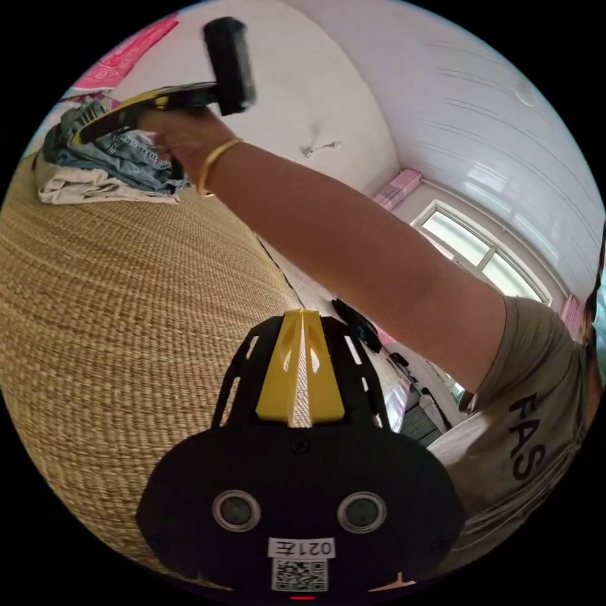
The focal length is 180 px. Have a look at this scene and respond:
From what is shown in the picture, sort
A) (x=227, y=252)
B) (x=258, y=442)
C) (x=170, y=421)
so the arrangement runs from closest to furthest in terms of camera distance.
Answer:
(x=258, y=442)
(x=170, y=421)
(x=227, y=252)

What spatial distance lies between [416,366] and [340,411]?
8.859ft

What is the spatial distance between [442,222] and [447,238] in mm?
384

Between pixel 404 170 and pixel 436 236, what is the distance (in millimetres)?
1683

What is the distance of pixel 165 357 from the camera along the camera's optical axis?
0.566 feet

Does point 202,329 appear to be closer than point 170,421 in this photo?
No

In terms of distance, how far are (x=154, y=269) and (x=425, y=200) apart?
12.753 ft

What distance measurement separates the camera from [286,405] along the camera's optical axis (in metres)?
0.064

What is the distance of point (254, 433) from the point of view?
0.049m

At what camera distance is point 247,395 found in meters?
0.067

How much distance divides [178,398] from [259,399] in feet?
0.535

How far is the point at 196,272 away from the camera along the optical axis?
1.120ft

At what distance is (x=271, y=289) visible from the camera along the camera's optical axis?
2.033 ft

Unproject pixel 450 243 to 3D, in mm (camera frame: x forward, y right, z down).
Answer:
(2297, 2444, -1096)

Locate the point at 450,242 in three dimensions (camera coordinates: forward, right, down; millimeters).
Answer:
(2301, 2454, -1122)

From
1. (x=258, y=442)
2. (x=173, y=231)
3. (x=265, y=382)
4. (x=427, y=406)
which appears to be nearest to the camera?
(x=258, y=442)

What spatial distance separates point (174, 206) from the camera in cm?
46.0

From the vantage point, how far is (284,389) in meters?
0.071

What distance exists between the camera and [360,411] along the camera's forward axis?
6.1 cm

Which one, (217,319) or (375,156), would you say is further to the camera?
(375,156)

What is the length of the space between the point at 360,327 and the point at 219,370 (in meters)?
1.288

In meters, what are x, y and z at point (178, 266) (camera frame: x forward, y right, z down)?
(0.304, -0.260, -0.087)
